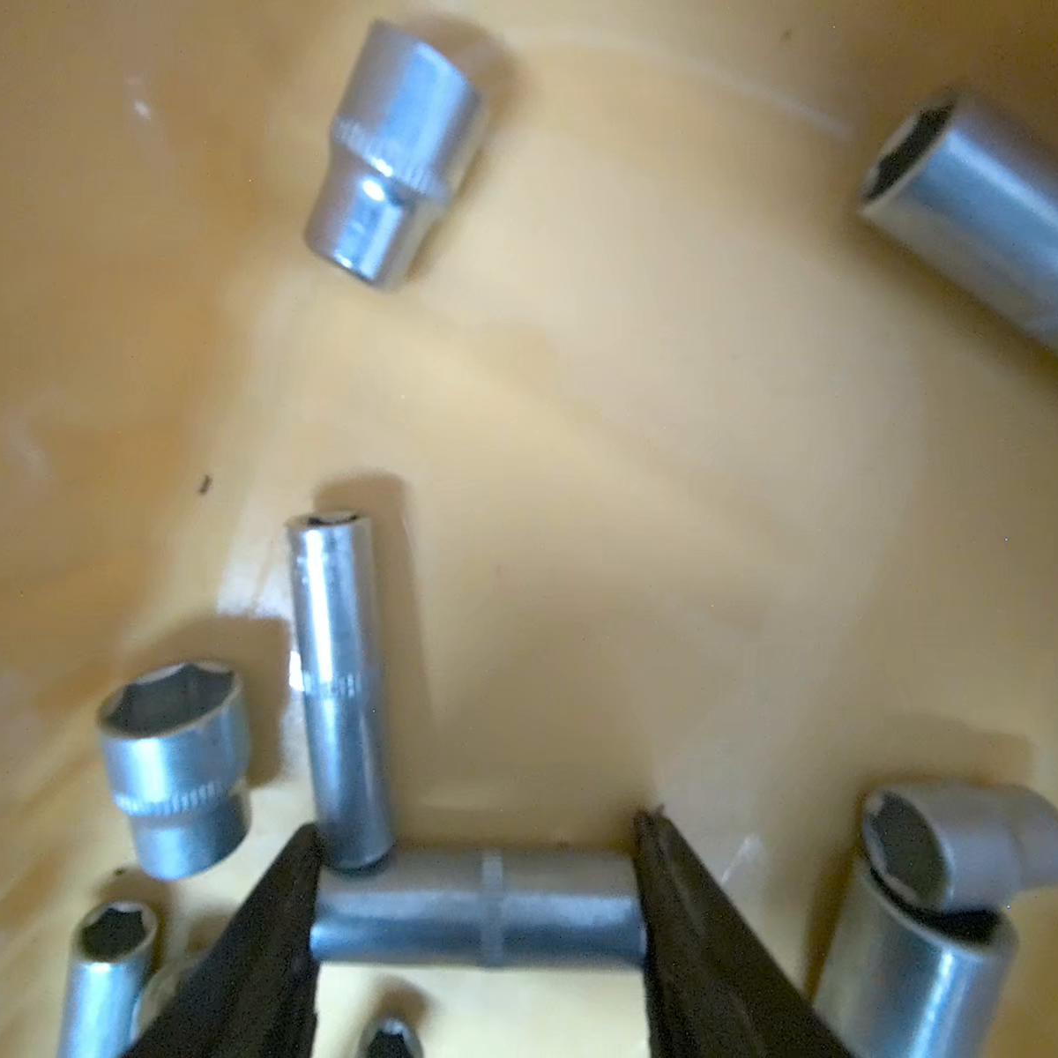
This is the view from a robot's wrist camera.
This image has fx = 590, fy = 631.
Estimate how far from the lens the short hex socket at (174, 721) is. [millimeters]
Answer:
85mm
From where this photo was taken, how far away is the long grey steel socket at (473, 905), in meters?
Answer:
0.084m
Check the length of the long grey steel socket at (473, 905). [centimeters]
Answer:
4.6cm
